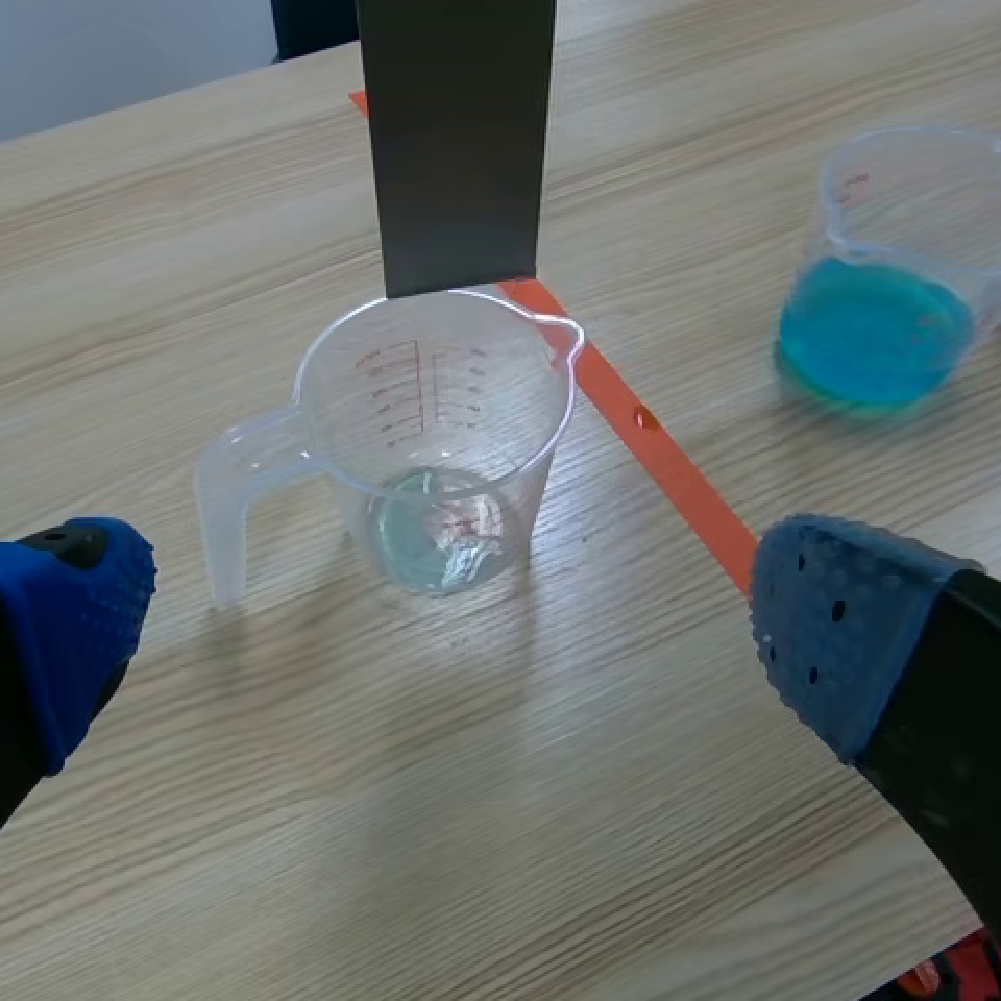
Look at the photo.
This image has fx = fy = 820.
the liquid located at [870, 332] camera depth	0.33 m
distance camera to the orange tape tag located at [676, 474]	0.35 m
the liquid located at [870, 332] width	0.07 m
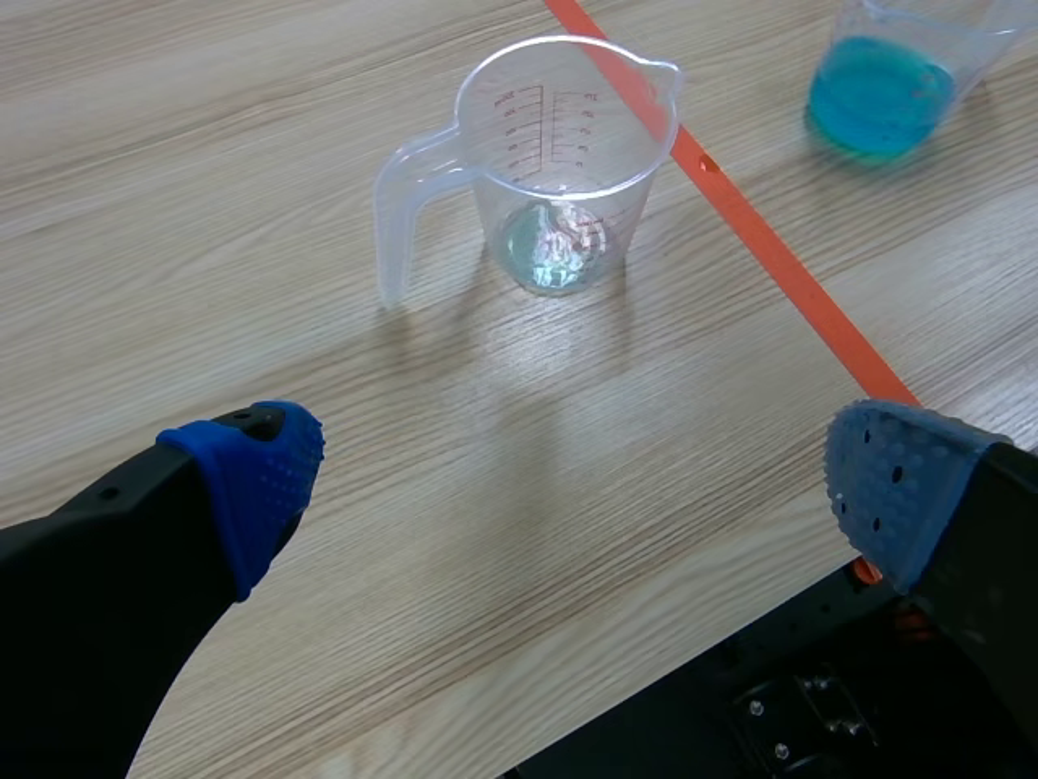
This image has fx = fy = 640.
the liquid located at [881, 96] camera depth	0.34 m
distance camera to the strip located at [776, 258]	0.34 m
